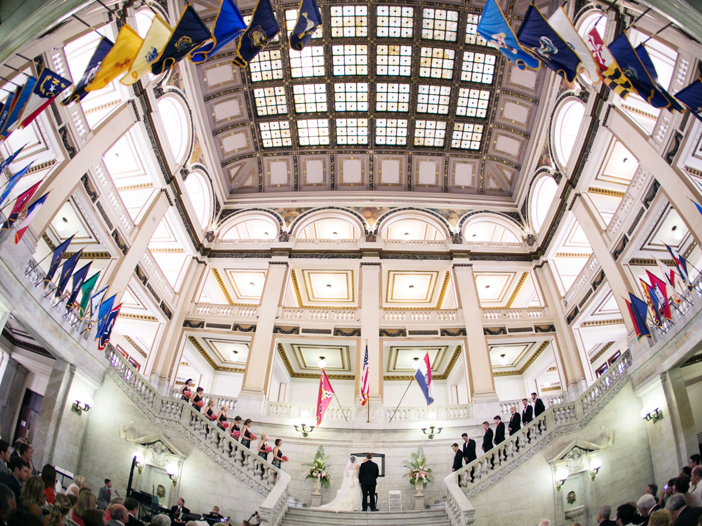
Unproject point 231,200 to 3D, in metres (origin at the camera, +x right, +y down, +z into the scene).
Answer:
(-6.20, -3.22, 23.33)

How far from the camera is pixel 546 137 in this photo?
1990 cm

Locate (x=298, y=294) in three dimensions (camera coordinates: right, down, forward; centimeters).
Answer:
(-272, 164, 2314)

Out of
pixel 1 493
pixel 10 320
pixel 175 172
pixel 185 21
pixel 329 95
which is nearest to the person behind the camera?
pixel 1 493

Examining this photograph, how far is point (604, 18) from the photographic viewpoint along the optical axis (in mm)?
14655

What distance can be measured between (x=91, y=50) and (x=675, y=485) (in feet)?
62.1

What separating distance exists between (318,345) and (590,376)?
431 inches

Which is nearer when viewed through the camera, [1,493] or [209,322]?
[1,493]

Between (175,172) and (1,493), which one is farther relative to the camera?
(175,172)

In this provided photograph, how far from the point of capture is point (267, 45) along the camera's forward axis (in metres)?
20.3

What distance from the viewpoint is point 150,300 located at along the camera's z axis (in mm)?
17621

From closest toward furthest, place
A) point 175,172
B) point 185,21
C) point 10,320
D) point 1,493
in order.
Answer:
1. point 1,493
2. point 185,21
3. point 10,320
4. point 175,172

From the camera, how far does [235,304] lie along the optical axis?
19358 millimetres

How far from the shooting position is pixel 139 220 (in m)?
17.1

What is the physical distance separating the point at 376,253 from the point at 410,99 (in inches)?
312

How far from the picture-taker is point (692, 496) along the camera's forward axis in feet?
18.8

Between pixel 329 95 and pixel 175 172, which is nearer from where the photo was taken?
pixel 175 172

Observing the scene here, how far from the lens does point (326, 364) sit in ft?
70.4

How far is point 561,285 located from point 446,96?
34.4 feet

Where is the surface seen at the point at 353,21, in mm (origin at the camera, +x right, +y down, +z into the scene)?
(115, -10817, 19988)

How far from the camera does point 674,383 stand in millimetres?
10362

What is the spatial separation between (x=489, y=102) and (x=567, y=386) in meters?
13.5

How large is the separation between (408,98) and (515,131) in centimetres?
553
